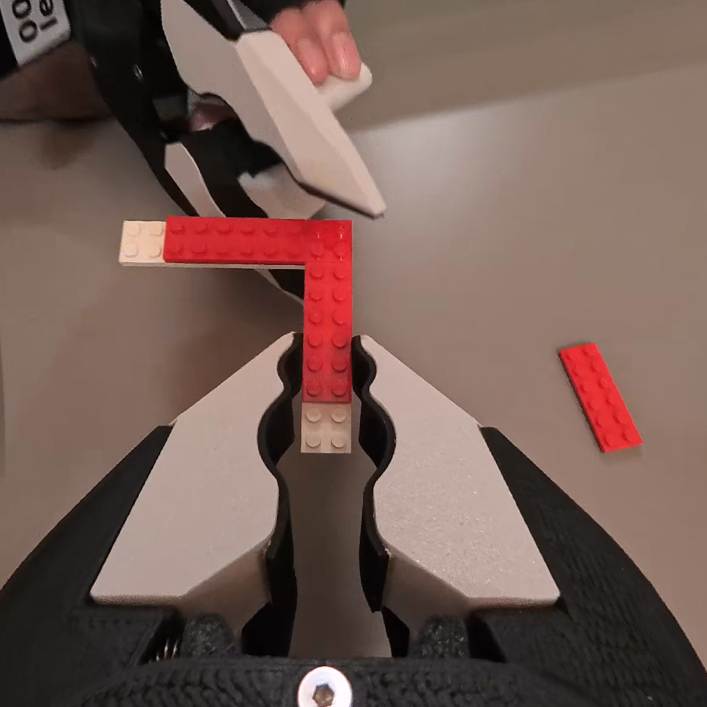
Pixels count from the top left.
Of the pair the grey table at [607, 191] and the loose red plate at [599, 399], the one farther out is the grey table.
In this photo, of the point at [484, 610] and the point at [622, 381], the more distant one is the point at [622, 381].
The camera is separated from the point at [252, 377] by 110 mm.
For the point at [284, 391] versus the point at [198, 686], closer to the camera is the point at [198, 686].
Straight-line distance, the grey table at [607, 191] to the loose red plate at [599, 399]: 119 mm.
